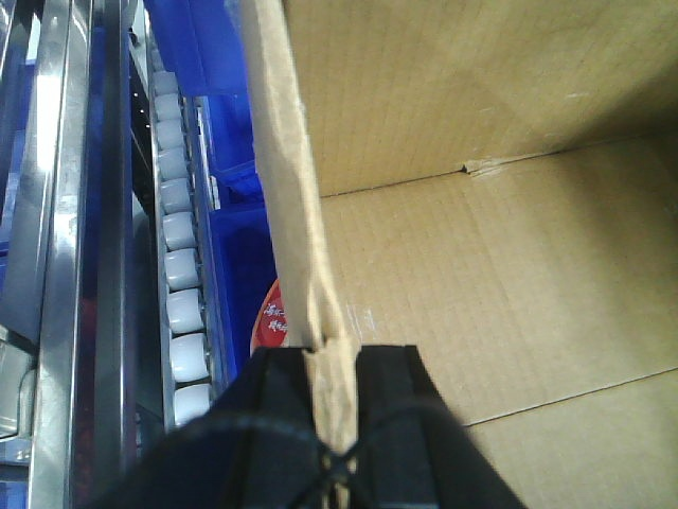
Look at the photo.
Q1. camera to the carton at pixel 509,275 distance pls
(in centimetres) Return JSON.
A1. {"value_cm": 32.2}

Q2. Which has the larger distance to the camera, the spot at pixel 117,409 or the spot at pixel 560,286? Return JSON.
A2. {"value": "spot at pixel 117,409"}

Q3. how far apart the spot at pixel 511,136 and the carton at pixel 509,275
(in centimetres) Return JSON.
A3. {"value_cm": 8.6}

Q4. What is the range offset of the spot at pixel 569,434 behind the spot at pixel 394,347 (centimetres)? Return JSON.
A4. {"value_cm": 17.9}

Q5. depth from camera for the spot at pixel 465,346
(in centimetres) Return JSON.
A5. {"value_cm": 30.1}

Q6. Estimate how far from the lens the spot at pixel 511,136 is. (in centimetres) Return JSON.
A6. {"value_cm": 32.5}

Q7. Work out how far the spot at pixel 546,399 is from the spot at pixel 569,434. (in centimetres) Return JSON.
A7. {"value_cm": 2.1}

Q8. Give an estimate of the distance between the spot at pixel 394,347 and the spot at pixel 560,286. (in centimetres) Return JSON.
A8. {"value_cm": 24.7}

